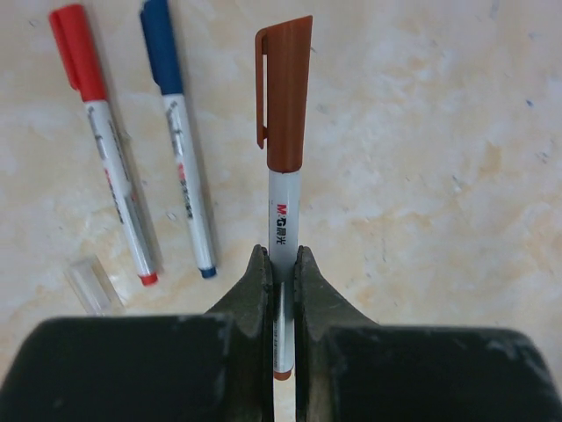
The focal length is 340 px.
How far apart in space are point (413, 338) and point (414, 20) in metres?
0.188

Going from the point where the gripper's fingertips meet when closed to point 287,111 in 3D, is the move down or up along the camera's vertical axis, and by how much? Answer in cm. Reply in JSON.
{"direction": "up", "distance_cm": 4.6}

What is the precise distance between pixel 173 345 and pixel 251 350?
0.016 metres

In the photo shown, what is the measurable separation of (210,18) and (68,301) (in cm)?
17.5

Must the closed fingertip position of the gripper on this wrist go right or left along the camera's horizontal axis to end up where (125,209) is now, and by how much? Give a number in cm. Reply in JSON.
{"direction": "left", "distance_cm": 8.4}

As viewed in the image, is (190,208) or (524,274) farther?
(524,274)

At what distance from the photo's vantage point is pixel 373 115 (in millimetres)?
187

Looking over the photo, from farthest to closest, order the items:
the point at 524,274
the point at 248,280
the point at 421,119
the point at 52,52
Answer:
the point at 524,274
the point at 421,119
the point at 52,52
the point at 248,280

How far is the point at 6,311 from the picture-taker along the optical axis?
197mm

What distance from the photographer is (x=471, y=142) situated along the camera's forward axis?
198 millimetres

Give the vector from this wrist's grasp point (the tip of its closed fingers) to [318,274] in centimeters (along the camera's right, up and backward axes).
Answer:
(0.9, -0.1, 4.0)

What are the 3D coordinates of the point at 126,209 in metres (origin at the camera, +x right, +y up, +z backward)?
(-0.082, 0.001, -0.176)

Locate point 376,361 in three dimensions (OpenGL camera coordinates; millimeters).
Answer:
(8, -14, -32)

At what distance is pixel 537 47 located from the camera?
0.609ft

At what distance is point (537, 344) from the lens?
0.250m

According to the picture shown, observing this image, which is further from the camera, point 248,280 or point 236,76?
point 236,76

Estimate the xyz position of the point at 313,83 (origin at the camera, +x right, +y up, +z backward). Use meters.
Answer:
(0.015, 0.067, -0.178)

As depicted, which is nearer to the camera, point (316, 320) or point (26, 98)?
point (316, 320)

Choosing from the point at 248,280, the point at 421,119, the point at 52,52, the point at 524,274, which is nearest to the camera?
the point at 248,280

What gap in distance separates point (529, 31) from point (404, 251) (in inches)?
5.44

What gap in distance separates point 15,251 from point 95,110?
0.095m

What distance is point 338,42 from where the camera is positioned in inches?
6.84

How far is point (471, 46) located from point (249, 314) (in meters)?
0.187

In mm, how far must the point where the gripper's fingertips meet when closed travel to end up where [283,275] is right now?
37

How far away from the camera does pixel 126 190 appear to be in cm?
17.5

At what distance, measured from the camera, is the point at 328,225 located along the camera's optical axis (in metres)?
0.203

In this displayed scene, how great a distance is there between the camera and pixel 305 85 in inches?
3.67
